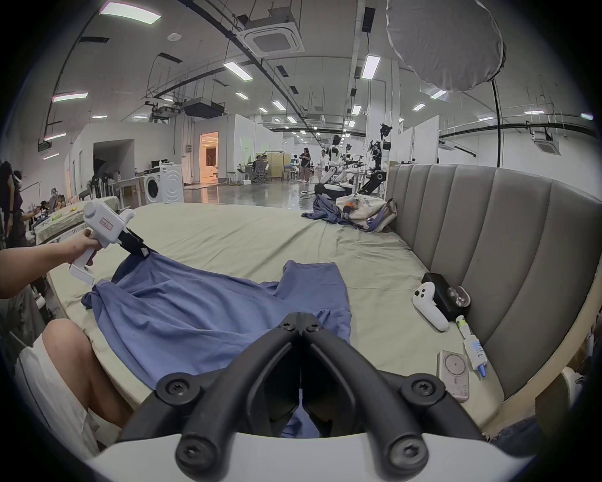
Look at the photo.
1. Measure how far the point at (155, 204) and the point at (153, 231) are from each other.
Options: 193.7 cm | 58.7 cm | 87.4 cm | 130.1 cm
87.4 cm
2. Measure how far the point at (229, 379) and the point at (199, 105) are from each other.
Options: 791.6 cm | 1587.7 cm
791.6 cm
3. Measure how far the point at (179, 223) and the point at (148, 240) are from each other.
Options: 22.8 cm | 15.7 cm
22.8 cm
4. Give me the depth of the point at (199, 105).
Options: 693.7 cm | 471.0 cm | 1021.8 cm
471.0 cm
